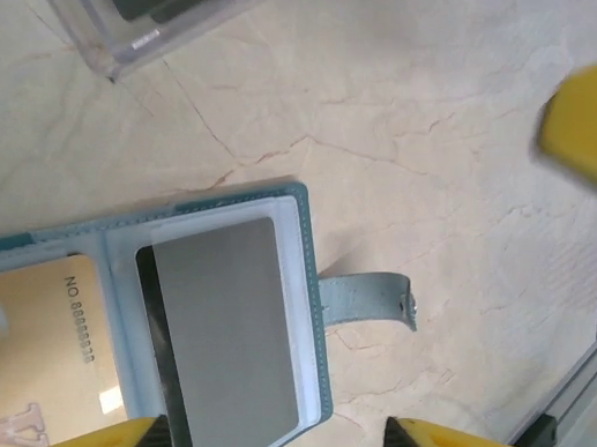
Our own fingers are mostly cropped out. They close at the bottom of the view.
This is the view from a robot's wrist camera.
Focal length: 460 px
Question: What translation of the gripper, in its own frame, lands the fingertips on the tan card at (2, 349)?
Answer: 6.8 cm to the left / 0.6 cm up / 2.4 cm forward

Question: am i left of the grey card at (223, 339)
Answer: no

